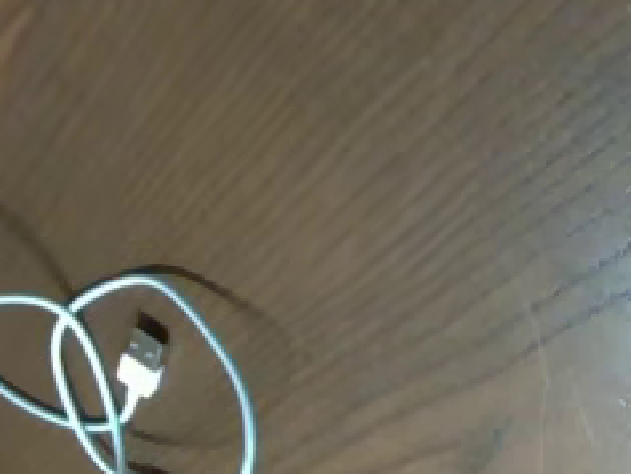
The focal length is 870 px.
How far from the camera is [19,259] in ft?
1.039

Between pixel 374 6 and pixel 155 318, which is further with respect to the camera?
pixel 155 318

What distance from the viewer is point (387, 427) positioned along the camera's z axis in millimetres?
267

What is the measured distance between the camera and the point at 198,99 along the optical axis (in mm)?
254

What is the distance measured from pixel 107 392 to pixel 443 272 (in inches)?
5.58

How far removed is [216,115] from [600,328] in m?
0.122

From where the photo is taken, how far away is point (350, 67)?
22.7 cm

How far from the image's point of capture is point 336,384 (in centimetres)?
27.0

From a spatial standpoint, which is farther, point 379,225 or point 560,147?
point 379,225

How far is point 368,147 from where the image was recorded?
23.3 centimetres

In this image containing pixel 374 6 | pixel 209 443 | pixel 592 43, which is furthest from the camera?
pixel 209 443

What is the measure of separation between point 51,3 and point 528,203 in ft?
0.491

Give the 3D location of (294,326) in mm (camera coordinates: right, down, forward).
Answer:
(-5, 27, 269)

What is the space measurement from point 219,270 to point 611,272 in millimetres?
121

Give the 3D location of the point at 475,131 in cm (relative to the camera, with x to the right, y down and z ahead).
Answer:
(4.1, -2.7, 21.6)

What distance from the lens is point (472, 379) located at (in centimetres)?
24.5

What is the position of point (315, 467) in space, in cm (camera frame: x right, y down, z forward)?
(0.1, 7.7, 28.8)

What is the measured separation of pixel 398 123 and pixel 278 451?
0.416ft

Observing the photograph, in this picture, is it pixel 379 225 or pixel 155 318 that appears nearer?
pixel 379 225

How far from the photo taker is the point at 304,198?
24.9 centimetres

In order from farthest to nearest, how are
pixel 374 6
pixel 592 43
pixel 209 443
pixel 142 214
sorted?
pixel 209 443, pixel 142 214, pixel 374 6, pixel 592 43

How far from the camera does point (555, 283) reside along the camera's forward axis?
0.221 metres

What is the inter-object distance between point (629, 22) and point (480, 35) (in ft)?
0.117
